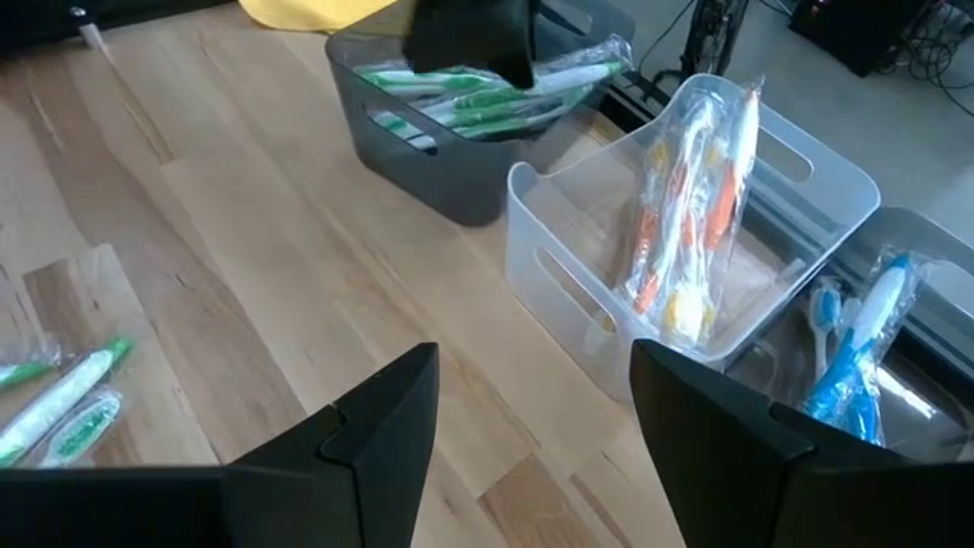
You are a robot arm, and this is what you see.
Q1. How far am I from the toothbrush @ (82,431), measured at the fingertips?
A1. 23.6cm

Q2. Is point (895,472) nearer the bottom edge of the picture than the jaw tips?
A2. yes

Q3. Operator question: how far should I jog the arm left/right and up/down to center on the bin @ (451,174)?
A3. left by 3.9cm and up by 0.7cm

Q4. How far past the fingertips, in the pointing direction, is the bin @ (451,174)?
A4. 20.9cm

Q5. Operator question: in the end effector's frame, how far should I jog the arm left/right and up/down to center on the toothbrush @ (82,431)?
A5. left by 20.0cm and down by 9.0cm

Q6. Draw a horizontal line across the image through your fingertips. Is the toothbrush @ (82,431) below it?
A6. yes

